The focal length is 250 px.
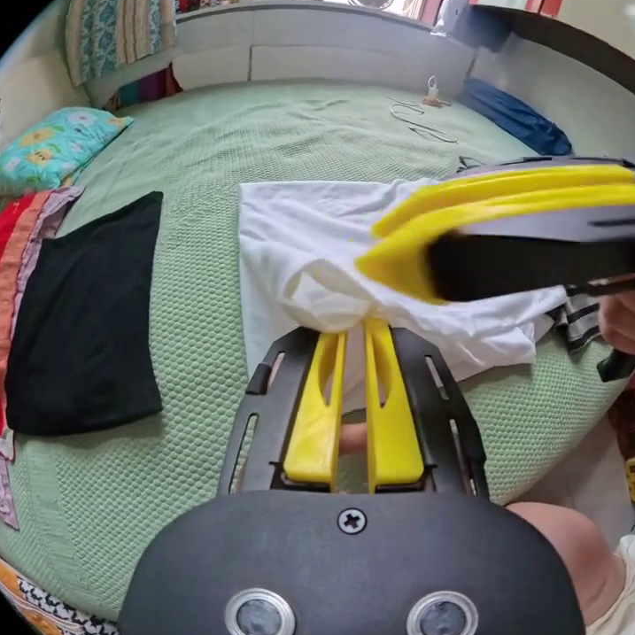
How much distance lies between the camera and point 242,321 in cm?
21.4

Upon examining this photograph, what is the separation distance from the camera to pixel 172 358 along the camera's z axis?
0.643ft

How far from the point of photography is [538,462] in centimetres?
16.0

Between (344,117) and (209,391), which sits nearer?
(209,391)

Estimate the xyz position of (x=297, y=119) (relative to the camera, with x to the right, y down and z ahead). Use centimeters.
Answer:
(-6.6, -47.1, 49.0)

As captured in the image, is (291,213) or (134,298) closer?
(134,298)

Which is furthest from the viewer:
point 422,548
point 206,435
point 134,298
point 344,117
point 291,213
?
point 344,117

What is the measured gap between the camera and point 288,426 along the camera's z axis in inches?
2.88

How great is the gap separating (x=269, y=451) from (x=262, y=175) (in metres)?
0.37

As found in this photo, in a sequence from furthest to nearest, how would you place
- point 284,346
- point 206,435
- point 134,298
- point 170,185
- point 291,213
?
1. point 170,185
2. point 291,213
3. point 134,298
4. point 206,435
5. point 284,346

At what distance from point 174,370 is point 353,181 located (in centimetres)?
33.1

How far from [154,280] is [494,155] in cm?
84.7

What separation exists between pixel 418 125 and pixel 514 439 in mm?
794

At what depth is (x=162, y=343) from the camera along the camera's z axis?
20.2 centimetres

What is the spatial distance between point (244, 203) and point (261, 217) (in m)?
0.04

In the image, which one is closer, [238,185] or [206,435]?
[206,435]

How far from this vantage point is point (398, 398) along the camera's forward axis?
7.9cm

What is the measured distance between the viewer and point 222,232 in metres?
0.27

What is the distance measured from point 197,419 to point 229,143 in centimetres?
47.6

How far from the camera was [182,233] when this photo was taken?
0.889 feet

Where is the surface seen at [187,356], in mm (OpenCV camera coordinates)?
(-112, 32, 198)

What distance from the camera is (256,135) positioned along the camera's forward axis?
42.3 cm

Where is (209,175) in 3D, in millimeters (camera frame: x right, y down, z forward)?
(-174, -219, 339)
